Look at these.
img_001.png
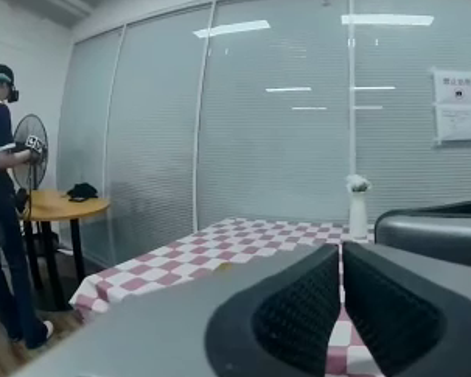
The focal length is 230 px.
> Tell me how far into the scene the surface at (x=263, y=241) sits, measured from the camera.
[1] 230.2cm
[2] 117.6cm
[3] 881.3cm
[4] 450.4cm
2
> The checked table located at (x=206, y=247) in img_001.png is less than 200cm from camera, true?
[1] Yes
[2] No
1
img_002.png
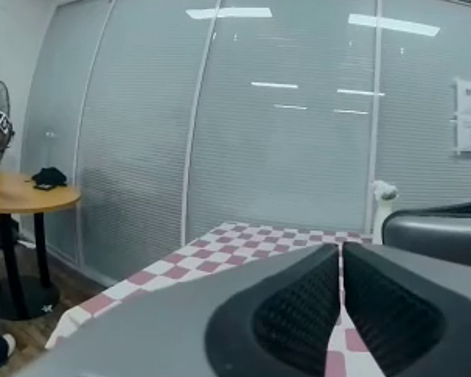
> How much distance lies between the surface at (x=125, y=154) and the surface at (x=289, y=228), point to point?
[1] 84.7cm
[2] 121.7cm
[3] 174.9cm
2
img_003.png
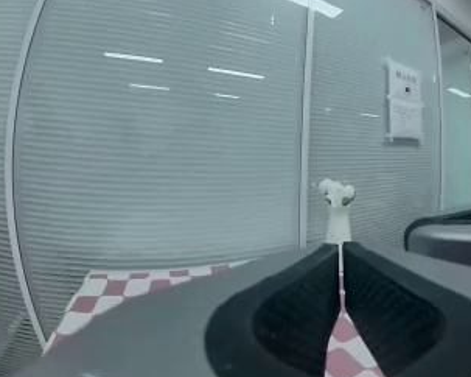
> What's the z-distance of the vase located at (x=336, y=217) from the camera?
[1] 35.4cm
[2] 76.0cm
2
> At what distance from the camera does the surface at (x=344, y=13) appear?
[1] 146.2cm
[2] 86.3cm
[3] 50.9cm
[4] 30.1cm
2
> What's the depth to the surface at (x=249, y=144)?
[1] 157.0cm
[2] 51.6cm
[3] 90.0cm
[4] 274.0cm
3
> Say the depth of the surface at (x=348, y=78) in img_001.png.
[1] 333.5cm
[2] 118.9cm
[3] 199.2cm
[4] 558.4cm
2
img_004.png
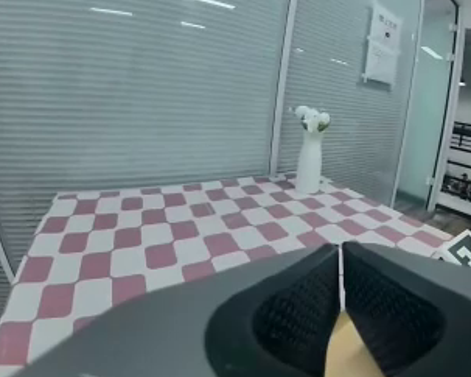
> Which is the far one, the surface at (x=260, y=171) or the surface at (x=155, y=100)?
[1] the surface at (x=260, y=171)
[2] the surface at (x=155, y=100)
1
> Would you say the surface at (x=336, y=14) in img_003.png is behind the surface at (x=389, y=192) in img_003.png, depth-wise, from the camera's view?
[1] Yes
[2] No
2
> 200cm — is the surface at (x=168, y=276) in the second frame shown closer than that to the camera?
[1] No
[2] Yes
2
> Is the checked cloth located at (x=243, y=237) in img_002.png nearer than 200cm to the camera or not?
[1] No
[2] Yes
2
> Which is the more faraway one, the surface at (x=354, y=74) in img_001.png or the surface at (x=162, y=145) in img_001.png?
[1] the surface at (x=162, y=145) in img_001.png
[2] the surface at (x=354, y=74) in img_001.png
1
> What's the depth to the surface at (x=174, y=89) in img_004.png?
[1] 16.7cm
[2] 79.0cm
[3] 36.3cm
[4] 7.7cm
2
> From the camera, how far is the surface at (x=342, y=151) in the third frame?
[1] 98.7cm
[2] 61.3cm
1
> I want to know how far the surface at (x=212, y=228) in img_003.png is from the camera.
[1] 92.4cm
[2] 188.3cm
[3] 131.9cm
1
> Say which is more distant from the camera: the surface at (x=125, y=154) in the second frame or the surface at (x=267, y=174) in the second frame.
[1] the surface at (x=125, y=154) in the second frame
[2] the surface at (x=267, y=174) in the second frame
1
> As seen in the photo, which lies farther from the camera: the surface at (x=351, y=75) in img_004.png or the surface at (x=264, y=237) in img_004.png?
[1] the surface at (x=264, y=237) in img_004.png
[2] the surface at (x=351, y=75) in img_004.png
2
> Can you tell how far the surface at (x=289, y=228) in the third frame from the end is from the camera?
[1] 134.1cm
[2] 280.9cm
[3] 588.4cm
1
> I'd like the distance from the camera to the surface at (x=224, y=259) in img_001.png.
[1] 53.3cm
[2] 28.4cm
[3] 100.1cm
3
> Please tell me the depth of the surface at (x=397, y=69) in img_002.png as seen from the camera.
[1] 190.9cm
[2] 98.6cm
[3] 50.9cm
2
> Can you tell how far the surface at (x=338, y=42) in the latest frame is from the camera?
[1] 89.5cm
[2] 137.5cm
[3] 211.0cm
1
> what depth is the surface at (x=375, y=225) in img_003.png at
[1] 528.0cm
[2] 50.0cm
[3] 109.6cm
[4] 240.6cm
3
